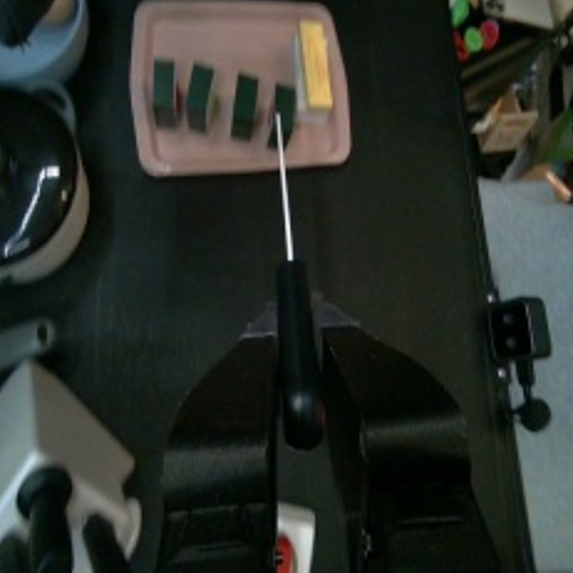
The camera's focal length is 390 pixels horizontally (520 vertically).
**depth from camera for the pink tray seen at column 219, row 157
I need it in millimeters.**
About 395 mm.

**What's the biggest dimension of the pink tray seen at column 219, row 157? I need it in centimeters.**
About 22.9 cm.

